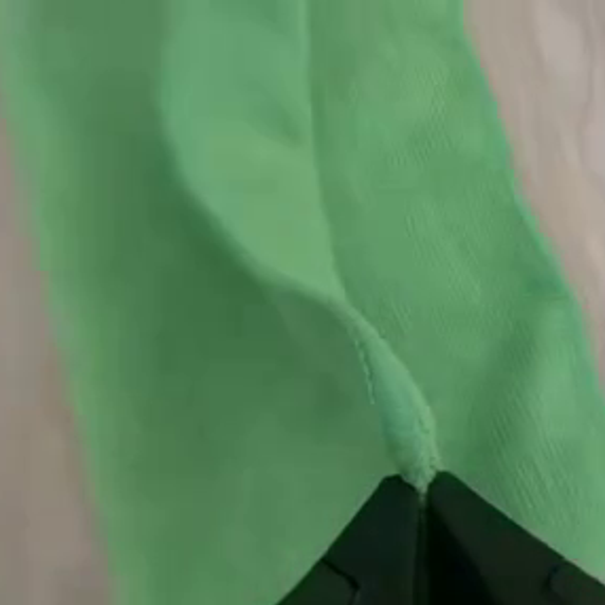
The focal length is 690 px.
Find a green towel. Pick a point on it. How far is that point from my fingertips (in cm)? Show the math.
Where the fingertips would meet: at (413, 501), depth ≈ 10.9 cm
Green towel: at (206, 157), depth ≈ 21.0 cm
Ahead = object depth − fingertip depth = 21.0 − 10.9 = 10.1 cm
Right of the fingertips ≈ -5.4 cm
Down from the fingertips ≈ -8.8 cm
Total distance = √(ahead² + right² + down²) = √(10.1² + (-5.4)² + (-8.8)²) = 14.4 cm
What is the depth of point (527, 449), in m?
0.21
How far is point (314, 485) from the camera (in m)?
0.20
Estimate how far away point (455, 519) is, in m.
0.09
